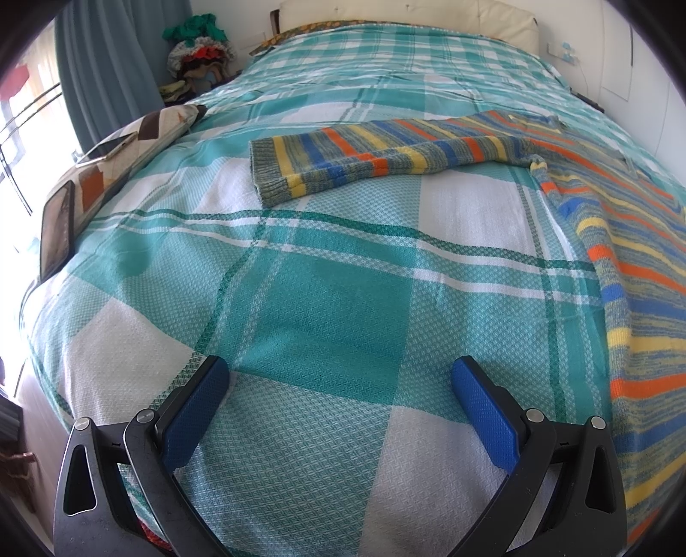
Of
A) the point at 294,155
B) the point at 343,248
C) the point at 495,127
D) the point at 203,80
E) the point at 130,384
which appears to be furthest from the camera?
the point at 203,80

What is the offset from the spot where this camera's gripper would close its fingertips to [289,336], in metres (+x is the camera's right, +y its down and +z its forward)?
(-0.021, -0.013, -0.024)

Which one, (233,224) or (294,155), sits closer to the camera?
(233,224)

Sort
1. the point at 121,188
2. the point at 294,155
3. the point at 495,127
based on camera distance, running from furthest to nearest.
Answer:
the point at 121,188
the point at 495,127
the point at 294,155

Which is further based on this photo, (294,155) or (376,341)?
(294,155)

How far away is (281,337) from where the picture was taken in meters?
0.107

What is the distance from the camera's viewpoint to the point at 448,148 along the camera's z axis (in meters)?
0.168

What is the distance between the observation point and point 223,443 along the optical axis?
79 millimetres

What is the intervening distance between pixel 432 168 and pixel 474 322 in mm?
119

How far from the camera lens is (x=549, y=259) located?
11.7 cm

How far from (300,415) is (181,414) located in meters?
0.042

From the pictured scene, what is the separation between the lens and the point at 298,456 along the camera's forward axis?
0.076 meters

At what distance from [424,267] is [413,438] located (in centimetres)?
7.8

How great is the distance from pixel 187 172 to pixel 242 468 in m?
0.280

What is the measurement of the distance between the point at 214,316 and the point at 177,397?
0.048 m

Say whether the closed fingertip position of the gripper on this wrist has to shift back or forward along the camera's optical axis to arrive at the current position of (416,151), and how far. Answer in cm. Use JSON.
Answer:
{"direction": "forward", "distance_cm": 3.6}

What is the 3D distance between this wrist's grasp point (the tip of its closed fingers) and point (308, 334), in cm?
3.0

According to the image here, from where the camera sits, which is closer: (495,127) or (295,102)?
(495,127)

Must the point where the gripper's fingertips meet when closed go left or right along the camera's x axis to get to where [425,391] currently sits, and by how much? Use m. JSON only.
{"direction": "right", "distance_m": 0.032}

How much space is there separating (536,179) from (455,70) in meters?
0.873

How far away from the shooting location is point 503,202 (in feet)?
0.485

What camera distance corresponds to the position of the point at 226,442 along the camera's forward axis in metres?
0.080

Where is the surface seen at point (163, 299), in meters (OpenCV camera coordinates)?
(-0.092, 0.008, 0.117)

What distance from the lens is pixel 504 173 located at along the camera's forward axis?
0.168 m

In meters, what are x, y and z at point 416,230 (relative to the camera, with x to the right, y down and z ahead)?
(0.042, -0.029, 0.138)

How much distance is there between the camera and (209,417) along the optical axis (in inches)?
3.18

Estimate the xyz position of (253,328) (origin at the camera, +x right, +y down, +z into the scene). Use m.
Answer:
(-0.038, 0.020, 0.110)
